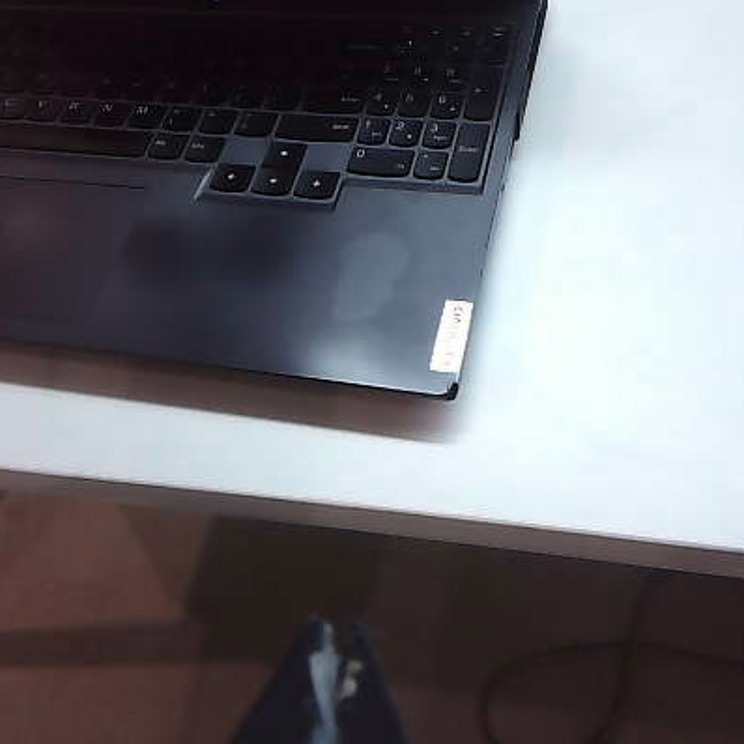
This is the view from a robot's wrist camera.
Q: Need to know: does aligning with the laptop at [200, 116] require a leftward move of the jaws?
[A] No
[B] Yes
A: [B] Yes
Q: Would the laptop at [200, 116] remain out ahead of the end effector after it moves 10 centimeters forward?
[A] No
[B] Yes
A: [B] Yes
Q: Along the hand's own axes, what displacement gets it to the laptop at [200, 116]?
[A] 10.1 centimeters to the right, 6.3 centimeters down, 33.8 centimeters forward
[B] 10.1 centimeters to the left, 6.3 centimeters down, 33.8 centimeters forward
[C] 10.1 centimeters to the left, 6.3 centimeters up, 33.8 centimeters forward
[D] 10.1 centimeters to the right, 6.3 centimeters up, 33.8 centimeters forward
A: [B] 10.1 centimeters to the left, 6.3 centimeters down, 33.8 centimeters forward
